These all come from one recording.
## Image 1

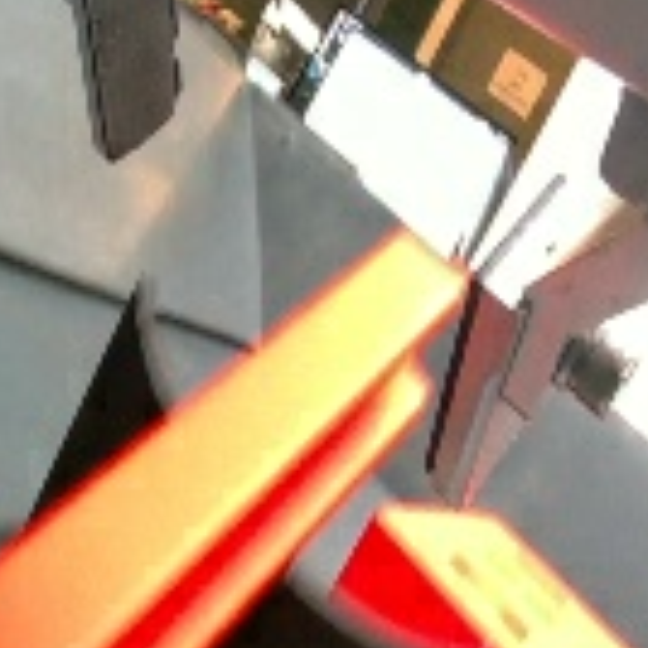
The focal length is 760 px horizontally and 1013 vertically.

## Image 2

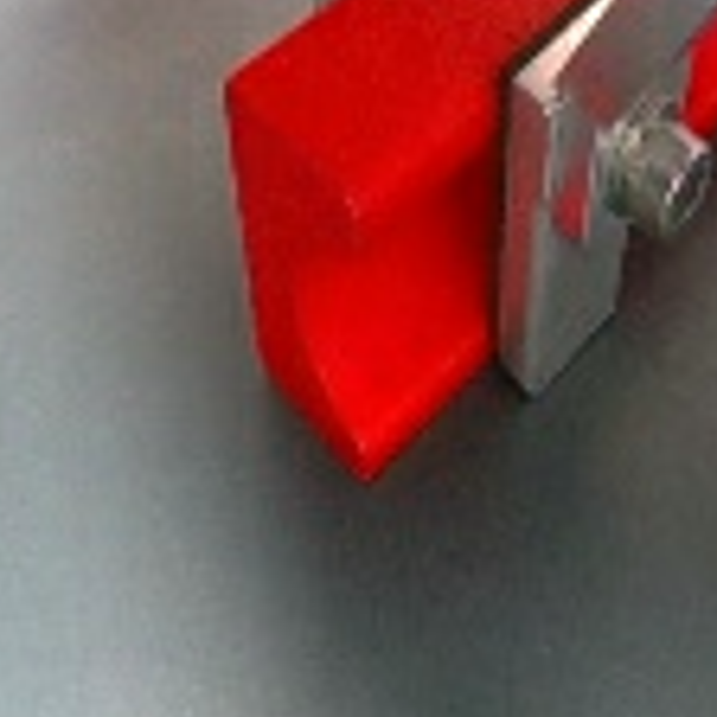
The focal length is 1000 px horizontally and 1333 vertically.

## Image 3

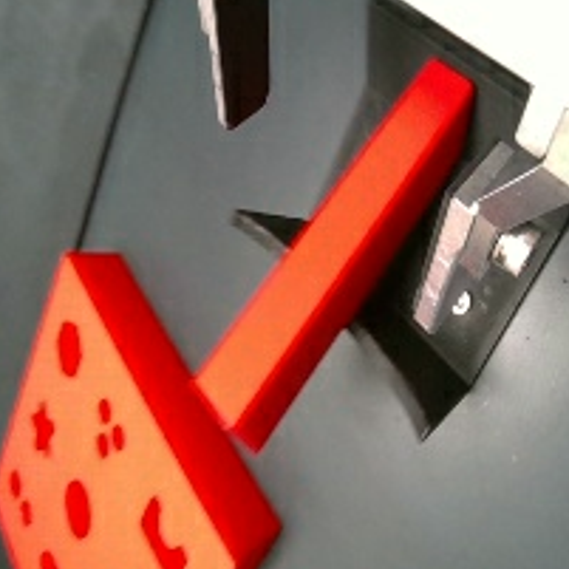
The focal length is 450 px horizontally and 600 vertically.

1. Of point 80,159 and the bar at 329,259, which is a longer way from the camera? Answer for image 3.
point 80,159
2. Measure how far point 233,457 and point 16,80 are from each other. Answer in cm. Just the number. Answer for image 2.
7.5
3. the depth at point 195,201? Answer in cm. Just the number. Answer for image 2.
16.2
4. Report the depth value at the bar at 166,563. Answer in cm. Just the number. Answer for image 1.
13.4
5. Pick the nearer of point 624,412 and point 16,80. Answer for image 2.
point 624,412
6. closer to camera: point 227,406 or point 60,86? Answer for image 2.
point 227,406
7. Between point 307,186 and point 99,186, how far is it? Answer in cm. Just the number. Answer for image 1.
25.8
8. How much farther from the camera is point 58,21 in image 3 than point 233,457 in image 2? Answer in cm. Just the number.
22.0
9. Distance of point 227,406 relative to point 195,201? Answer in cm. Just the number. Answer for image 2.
3.2
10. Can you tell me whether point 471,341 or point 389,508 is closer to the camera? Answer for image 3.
point 471,341
